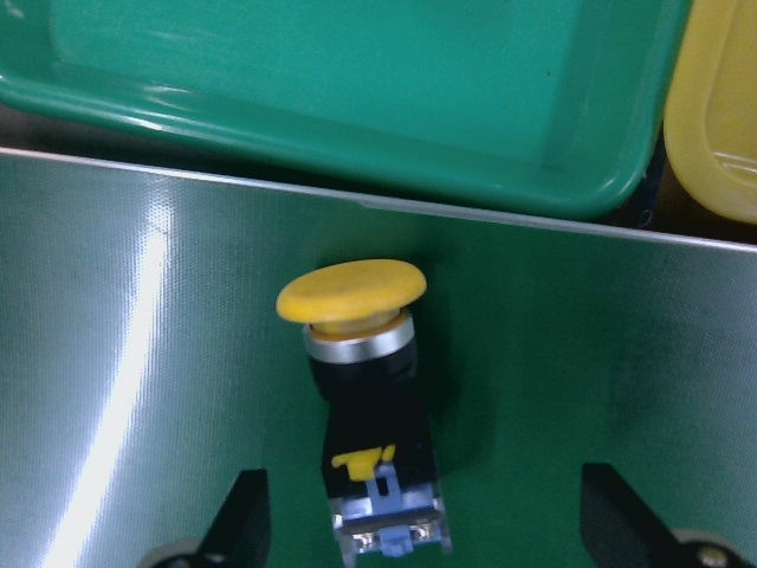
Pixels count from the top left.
how far is the green tray near x=522, y=107 off the gripper line vertically in the hand cam
(a) down by 0.120m (b) up by 0.120m
Answer: b
What 3D move, in the hand's own frame, puts the fingertips on the yellow button near x=356, y=295?
(a) left by 0.018m; up by 0.056m; back by 0.012m (b) left by 0.018m; down by 0.056m; back by 0.012m
Answer: a
TCP to the yellow tray near x=711, y=154, side/vertical/depth components?
(a) left by 0.104m; down by 0.099m; forward by 0.043m (b) right by 0.104m; up by 0.099m; forward by 0.043m (c) left by 0.104m; up by 0.099m; forward by 0.043m (d) right by 0.104m; down by 0.099m; forward by 0.043m
Answer: b
In this picture, the green tray near x=522, y=107 is left of the gripper or right?
(a) right (b) left
Answer: a
What forward advance puts the fingertips level with the green tray near x=522, y=107?
(a) 0.132m (b) 0.071m
Answer: b
